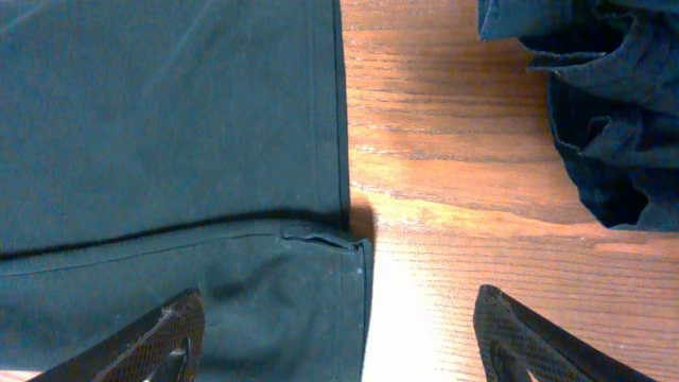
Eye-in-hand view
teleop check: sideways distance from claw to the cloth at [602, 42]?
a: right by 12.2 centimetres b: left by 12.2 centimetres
a

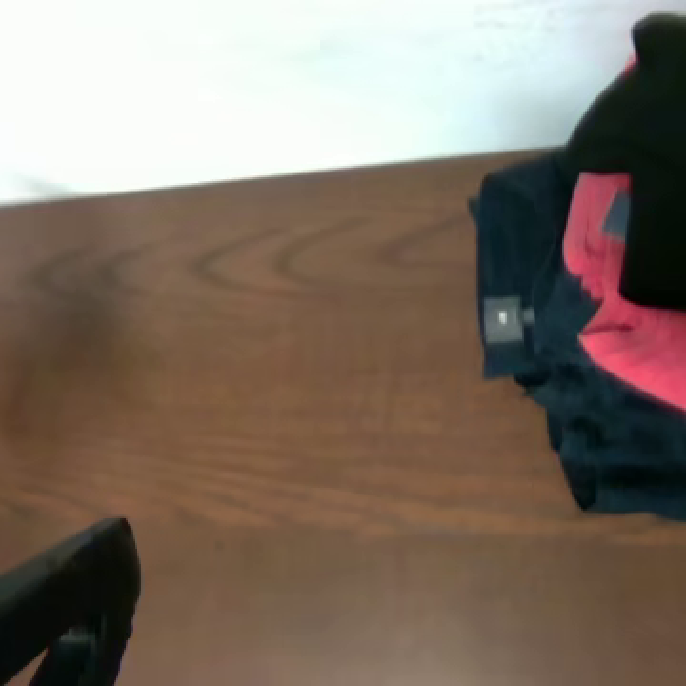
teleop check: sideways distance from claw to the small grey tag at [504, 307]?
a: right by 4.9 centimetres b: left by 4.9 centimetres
a

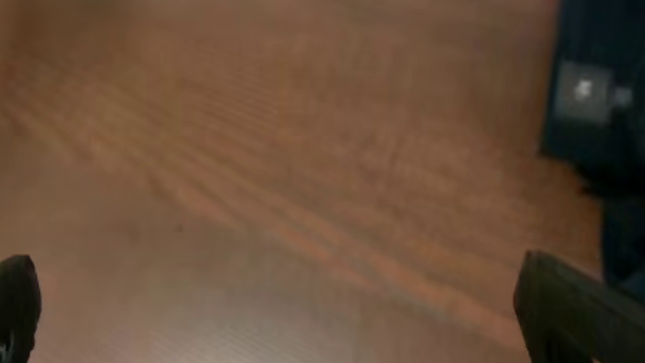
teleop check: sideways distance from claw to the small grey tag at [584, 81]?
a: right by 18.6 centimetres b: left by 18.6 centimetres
a

